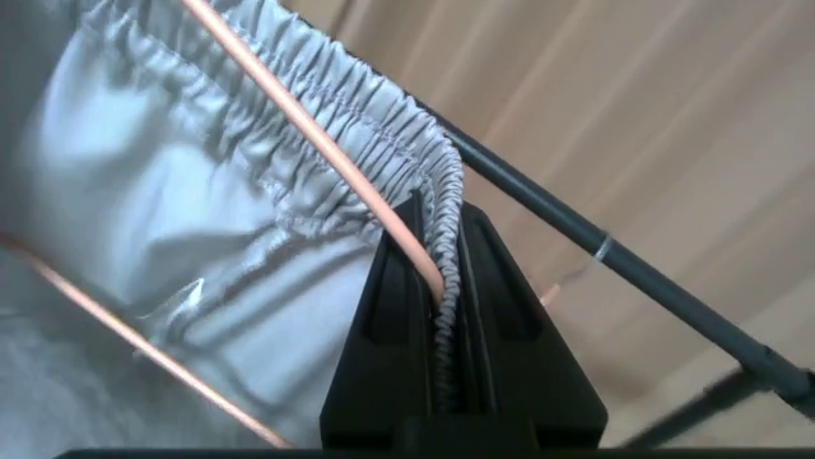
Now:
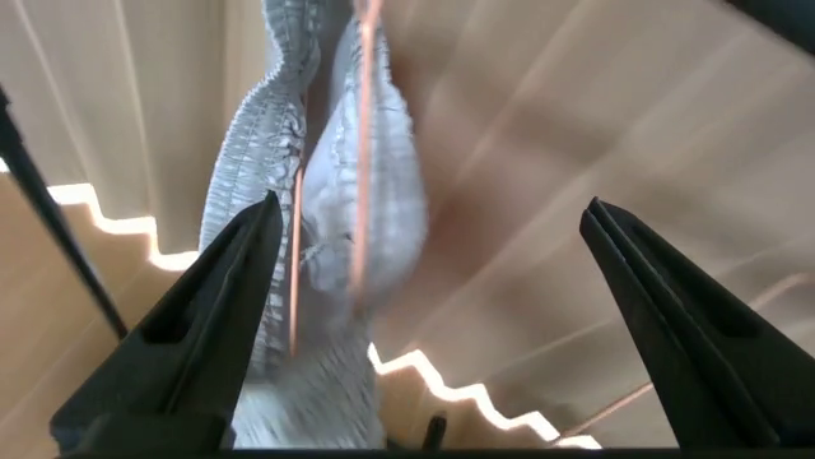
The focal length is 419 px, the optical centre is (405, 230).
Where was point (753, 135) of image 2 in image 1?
[556, 255]
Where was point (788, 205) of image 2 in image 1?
[590, 308]
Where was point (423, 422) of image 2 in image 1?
out of view
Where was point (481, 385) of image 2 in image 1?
out of view
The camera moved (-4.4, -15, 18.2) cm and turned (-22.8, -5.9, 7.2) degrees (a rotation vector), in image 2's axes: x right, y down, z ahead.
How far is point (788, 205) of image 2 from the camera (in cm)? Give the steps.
Match in image 1: (590, 308)
Lens distortion: small
Corrected for the turn = (590, 308) rotated by (22.8, 5.9, -7.2) degrees = (646, 110)
Shift in x = 646 - 788 = -142 px
Pixels from centre = 646 - 405 = 241 px
Depth = (focal length * move right - pixels from centre * move ahead) / shift = (419 * (-4.4) - 241 * 18.2) / (-142) = (-1843.6 - 4386.2) / (-142) = -6229.8 / (-142) = 43.9 cm
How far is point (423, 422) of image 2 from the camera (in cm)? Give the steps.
Match in image 1: out of view, so can't triangulate
Depth by eye ~ 109.6 cm
